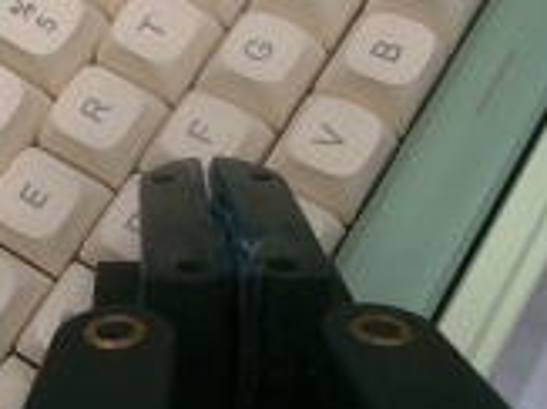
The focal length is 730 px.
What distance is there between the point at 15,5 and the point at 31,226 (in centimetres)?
4.2

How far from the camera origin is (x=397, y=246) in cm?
11.8

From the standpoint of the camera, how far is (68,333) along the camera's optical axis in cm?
7.5

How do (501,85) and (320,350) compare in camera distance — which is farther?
(501,85)

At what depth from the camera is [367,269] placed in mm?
116

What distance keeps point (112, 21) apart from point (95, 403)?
0.089 m

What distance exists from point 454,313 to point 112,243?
0.182 feet

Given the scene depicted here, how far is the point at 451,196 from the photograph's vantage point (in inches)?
4.75

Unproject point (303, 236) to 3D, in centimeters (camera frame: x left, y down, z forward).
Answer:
(-0.3, 0.4, 9.2)

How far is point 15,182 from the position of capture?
119 millimetres

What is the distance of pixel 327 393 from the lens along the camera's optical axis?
7.7 centimetres

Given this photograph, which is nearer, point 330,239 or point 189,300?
point 189,300

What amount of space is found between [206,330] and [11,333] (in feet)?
0.151

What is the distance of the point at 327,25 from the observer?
0.134 meters

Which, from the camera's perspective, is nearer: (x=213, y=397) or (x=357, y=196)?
(x=213, y=397)

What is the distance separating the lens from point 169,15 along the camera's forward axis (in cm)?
13.2

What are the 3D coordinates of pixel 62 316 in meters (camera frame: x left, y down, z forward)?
(0.033, 0.018, 0.111)

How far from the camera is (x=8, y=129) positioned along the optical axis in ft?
0.400

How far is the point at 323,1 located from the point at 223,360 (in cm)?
7.4

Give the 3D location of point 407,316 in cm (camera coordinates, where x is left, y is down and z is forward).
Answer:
(-1.4, 1.3, 8.2)
